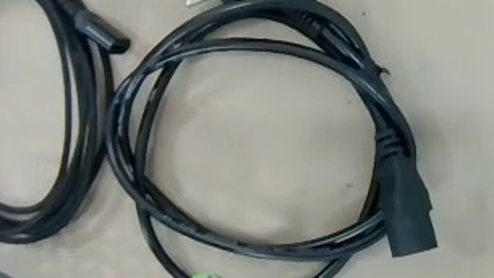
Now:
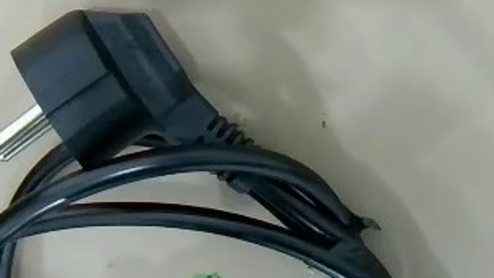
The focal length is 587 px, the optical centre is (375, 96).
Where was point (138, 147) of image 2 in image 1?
[260, 6]
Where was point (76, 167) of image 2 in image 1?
[219, 28]
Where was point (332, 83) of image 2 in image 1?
out of view
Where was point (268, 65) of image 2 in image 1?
out of view
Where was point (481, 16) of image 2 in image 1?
out of view
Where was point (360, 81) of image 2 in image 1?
out of view
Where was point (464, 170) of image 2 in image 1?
[437, 48]
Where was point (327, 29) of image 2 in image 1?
out of view
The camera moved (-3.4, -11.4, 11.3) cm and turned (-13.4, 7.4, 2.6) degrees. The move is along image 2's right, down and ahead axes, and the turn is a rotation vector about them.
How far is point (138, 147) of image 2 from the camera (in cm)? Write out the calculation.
Match in image 1: (260, 6)
Lens distortion: too large to triangulate
Depth: about 13.5 cm
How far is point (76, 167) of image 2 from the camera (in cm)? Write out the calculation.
Match in image 1: (219, 28)
Lens distortion: too large to triangulate
Depth: about 14.7 cm
